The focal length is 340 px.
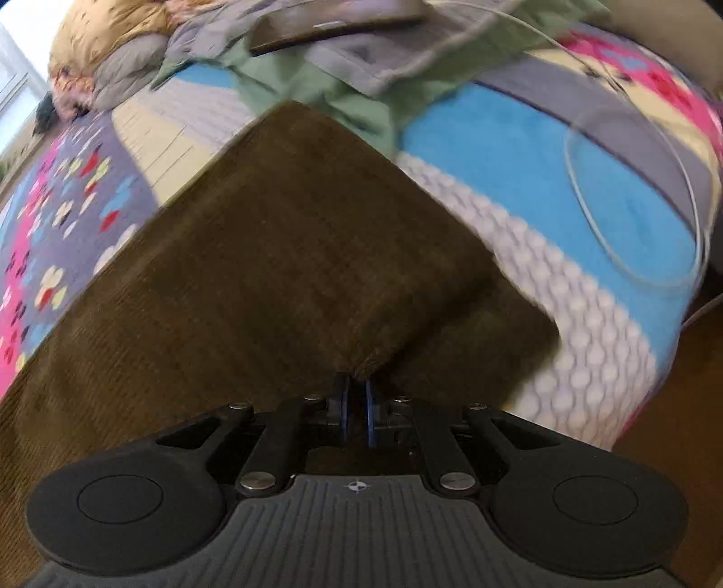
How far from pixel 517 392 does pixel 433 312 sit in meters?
0.057

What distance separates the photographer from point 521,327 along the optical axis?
15.2cm

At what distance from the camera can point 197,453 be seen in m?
0.063

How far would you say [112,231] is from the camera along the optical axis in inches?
12.61

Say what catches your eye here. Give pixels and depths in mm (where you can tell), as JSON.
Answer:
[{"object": "dark flat phone", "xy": [334, 22], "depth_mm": 219}, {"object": "bedspread", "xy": [519, 149], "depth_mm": 218}, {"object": "pants", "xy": [280, 253], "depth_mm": 177}, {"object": "thin white cable", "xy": [690, 193]}]

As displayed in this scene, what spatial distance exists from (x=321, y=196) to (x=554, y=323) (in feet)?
0.485

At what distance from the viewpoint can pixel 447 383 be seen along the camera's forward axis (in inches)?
5.59

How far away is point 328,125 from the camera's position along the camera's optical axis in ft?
0.676

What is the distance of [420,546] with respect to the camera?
4.1 cm

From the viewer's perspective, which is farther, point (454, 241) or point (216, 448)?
point (454, 241)

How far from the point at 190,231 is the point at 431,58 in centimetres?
24.0

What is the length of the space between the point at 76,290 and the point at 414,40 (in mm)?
434

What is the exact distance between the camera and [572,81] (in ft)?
0.801

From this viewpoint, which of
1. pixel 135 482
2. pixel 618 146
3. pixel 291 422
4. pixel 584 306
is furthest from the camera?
pixel 618 146

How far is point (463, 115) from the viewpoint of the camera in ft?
0.807

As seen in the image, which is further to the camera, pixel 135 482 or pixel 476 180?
pixel 476 180

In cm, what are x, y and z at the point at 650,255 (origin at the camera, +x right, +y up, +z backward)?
(20.2, 3.4, -16.9)

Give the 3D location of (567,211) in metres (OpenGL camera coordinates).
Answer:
(0.140, 0.062, -0.191)
